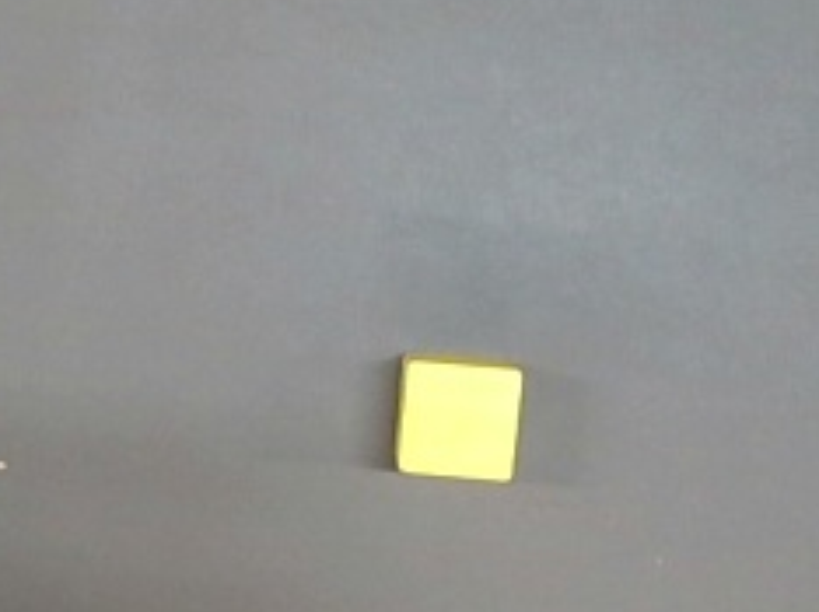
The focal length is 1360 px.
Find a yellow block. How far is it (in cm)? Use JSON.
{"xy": [456, 400], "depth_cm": 58.5}
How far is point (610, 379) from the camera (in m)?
0.63
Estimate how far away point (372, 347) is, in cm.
63.0
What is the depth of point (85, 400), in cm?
63.2
